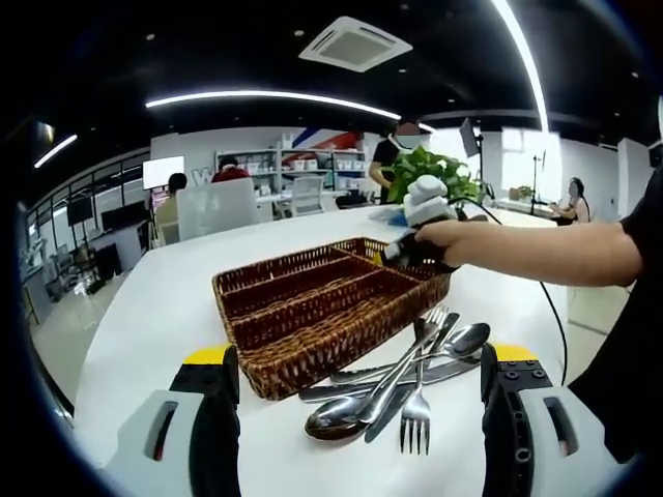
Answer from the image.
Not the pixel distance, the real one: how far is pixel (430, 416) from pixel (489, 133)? About 5.62 meters
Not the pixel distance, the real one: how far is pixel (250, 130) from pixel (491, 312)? About 5.56 meters
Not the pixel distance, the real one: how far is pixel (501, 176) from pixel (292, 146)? About 5.00 meters
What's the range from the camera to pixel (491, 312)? About 0.29 meters
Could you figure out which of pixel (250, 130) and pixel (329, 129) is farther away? Pixel (329, 129)
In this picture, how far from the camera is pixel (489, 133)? About 3.75 meters
